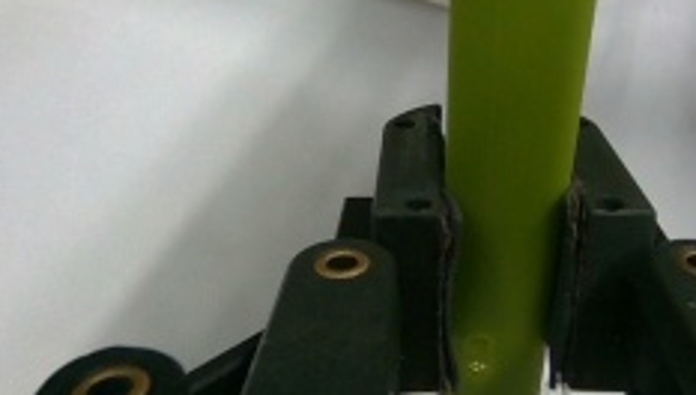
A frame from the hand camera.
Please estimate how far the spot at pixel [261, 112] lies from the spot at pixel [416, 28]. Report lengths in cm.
8.7
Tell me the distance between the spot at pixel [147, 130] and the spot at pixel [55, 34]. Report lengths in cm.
7.6
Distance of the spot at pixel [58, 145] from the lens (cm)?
25.5
